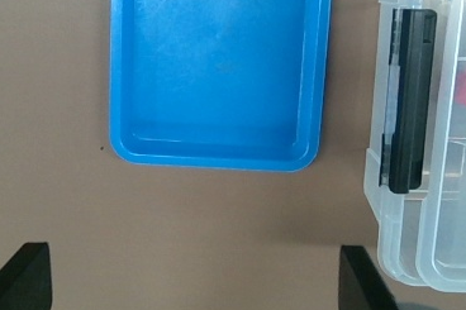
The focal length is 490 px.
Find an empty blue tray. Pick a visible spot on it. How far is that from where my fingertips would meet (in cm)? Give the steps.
Where the fingertips would meet: at (194, 274), depth ≈ 16.4 cm
Empty blue tray: at (218, 25), depth ≈ 62.3 cm
Ahead = object depth - fingertip depth = 62.3 - 16.4 = 45.9 cm
Right of the fingertips ≈ 0.1 cm
Down from the fingertips ≈ -14.2 cm
Distance = √(ahead² + right² + down²) = √(45.9² + 0.1² + (-14.2)²) = 48.0 cm
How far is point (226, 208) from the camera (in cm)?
66.7
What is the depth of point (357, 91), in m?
0.638
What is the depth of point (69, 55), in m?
0.631
